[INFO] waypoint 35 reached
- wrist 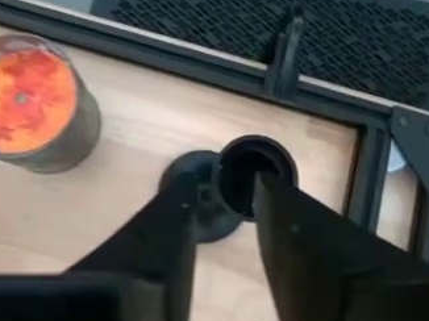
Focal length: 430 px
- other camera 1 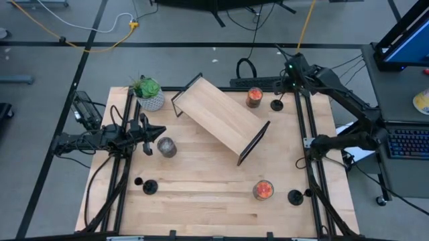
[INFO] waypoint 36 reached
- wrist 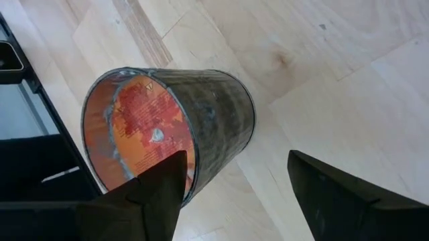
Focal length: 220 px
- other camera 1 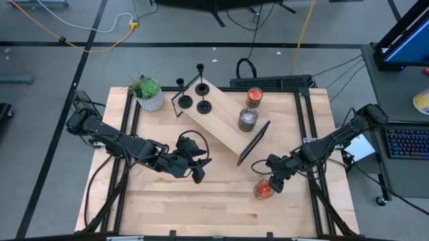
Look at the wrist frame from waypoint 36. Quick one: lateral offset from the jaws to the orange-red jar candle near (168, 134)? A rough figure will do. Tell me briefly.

About 0.04 meters left.

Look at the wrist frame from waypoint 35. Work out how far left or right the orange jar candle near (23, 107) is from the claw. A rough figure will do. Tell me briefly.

For the orange jar candle near (23, 107): 0.11 meters left.

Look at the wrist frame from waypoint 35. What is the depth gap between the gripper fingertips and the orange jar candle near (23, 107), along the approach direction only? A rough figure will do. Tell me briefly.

I'd say 0.15 meters.

